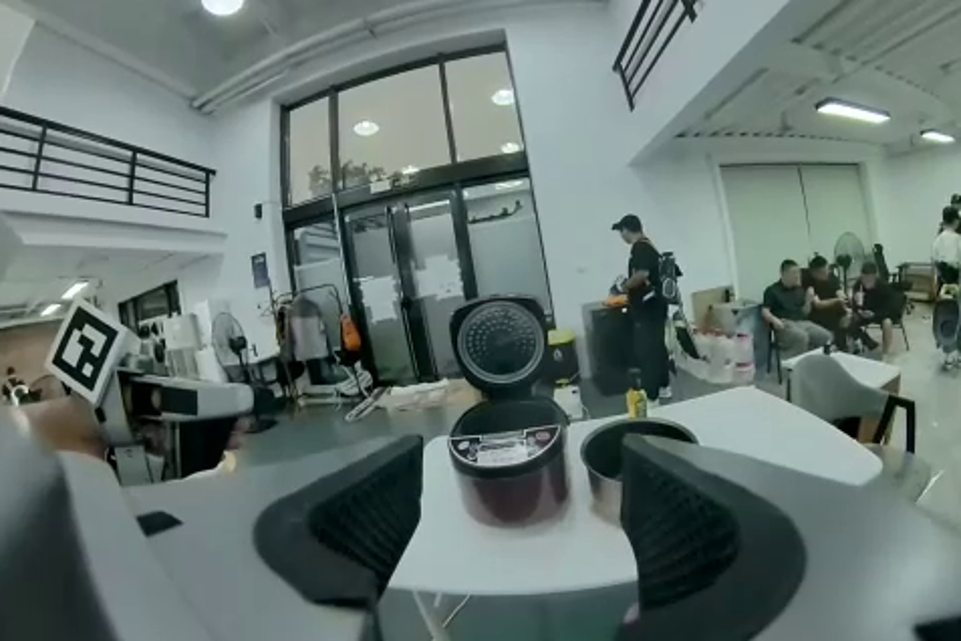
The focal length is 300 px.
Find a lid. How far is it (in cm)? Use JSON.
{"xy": [498, 333], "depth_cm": 81.4}
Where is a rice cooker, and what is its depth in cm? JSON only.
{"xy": [508, 444], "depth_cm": 51.8}
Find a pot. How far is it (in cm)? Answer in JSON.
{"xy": [601, 452], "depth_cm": 63.3}
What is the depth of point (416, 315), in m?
3.733
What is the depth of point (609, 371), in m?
2.740
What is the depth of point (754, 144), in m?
3.306
